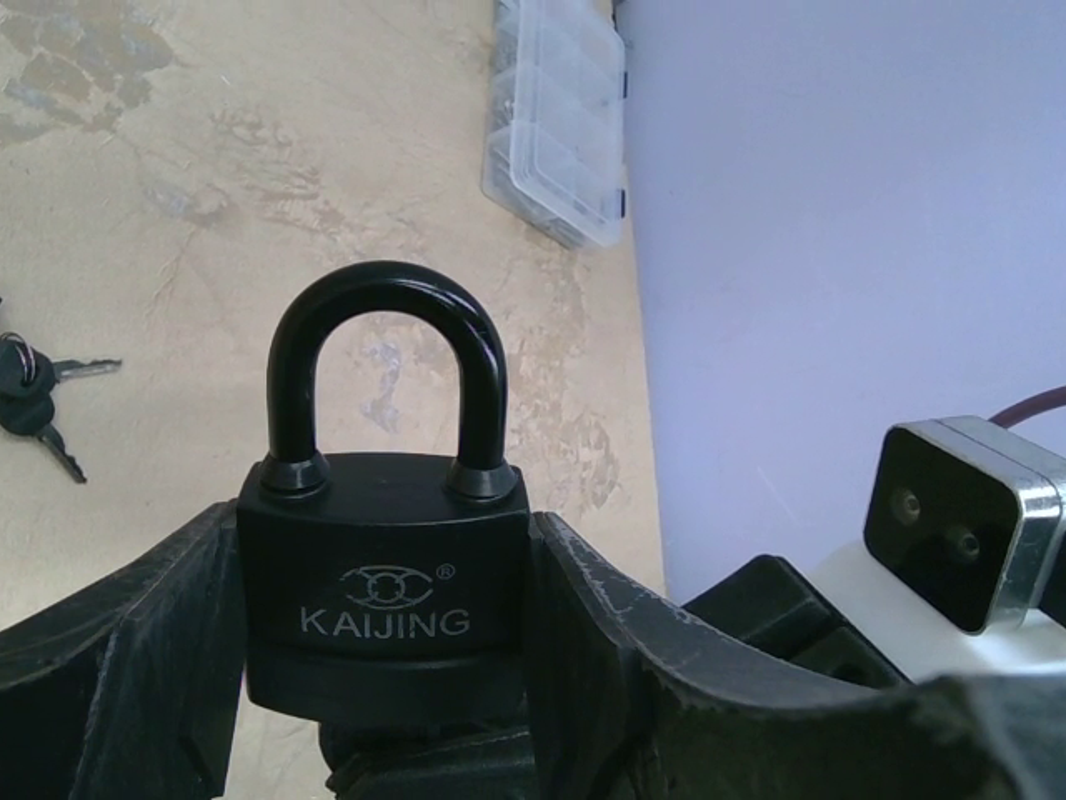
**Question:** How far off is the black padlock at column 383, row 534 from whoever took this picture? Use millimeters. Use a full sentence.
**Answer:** In this image, the depth of the black padlock at column 383, row 534 is roughly 121 mm.

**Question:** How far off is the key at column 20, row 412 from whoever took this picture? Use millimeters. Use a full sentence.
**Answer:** In this image, the depth of the key at column 20, row 412 is roughly 294 mm.

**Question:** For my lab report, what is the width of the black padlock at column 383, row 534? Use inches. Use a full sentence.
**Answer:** The true width of the black padlock at column 383, row 534 is 2.0 in.

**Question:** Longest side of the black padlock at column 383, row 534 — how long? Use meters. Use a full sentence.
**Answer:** The overall length of the black padlock at column 383, row 534 works out to 0.084 m.

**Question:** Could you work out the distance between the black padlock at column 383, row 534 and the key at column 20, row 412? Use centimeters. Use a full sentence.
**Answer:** The real-world distance between the black padlock at column 383, row 534 and the key at column 20, row 412 is approximately 23.7 cm.

